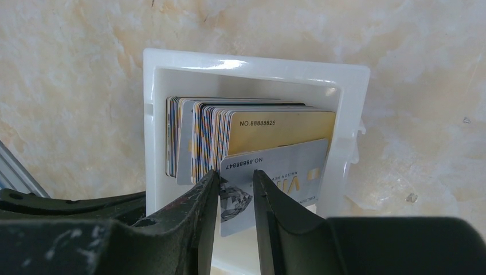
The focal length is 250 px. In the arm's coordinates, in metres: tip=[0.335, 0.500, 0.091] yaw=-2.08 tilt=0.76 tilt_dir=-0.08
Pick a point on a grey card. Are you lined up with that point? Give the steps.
Grey card: pixel (289, 166)
Going straight down, the gripper lands at: (236, 173)
Offset right in the picture ~ 0.028 m
Offset up in the picture ~ 0.002 m
Picture right, in the arm's axes = (cos(yaw), sin(yaw)) = (cos(-2.08), sin(-2.08)) = (-0.487, -0.873)
Picture up, in the arm's axes = (-sin(yaw), cos(yaw)) = (0.873, -0.487)
Move = offset right * picture right + offset up * picture up = 0.028 * (-0.487, -0.873) + 0.002 * (0.873, -0.487) = (-0.012, -0.025) m
Goal = tip + move = (0.335, 0.500) + (-0.012, -0.025) = (0.323, 0.475) m
Length of the move = sqrt((-0.012)**2 + (-0.025)**2) = 0.028 m
Lined up (within 0.02 m)? 0.028 >= 0.02, so no
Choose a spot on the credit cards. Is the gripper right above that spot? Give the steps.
Credit cards: pixel (252, 129)
Going straight down, the gripper lands at: (236, 173)
Offset right in the picture ~ 0.009 m
Offset up in the picture ~ 0.027 m
Picture right, in the arm's axes = (cos(yaw), sin(yaw)) = (cos(-2.08), sin(-2.08)) = (-0.487, -0.873)
Picture up, in the arm's axes = (-sin(yaw), cos(yaw)) = (0.873, -0.487)
Move = offset right * picture right + offset up * picture up = 0.009 * (-0.487, -0.873) + 0.027 * (0.873, -0.487) = (0.019, -0.021) m
Goal = tip + move = (0.335, 0.500) + (0.019, -0.021) = (0.354, 0.479) m
Length of the move = sqrt(0.019**2 + (-0.021)**2) = 0.028 m
Lined up (within 0.02 m)? 0.028 >= 0.02, so no
